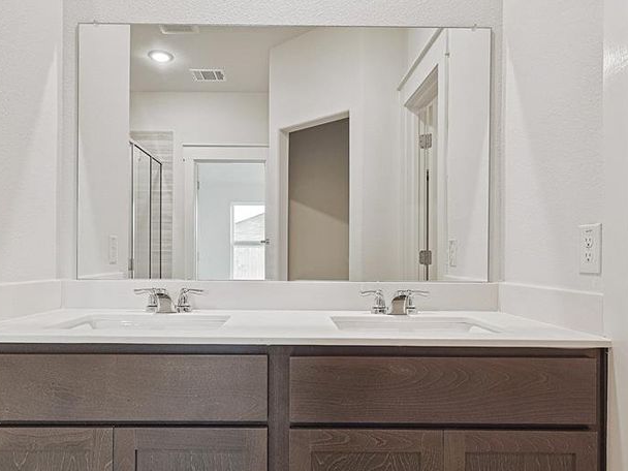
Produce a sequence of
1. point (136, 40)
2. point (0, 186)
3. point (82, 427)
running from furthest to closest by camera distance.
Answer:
point (136, 40) > point (0, 186) > point (82, 427)

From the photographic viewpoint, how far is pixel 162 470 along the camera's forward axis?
138cm

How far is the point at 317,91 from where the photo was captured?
2.12 m

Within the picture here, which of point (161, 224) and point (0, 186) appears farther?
point (161, 224)

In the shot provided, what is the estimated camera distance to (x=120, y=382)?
1389mm

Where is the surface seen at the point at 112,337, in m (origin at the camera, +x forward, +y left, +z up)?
(1.39, 0.46, -0.23)

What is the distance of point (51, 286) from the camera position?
1.92 meters

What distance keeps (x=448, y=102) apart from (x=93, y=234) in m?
1.27

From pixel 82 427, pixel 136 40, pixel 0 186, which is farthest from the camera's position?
pixel 136 40

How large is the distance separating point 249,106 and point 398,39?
0.54m

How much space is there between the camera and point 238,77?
2084 millimetres

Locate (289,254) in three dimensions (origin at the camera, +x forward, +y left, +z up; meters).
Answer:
(2.08, 0.08, -0.06)

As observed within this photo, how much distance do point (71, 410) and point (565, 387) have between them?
3.70 feet

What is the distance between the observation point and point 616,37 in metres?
1.43

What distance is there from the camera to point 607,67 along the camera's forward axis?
57.7 inches

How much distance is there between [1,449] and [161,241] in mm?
873

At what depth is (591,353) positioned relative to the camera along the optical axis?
1443 millimetres

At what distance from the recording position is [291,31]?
211 centimetres

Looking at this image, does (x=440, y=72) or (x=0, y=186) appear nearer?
(x=0, y=186)

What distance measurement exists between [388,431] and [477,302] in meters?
0.81

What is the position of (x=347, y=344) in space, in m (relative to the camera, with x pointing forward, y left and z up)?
(1.43, -0.08, -0.25)

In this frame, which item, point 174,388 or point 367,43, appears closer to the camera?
point 174,388

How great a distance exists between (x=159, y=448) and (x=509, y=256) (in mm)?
1258
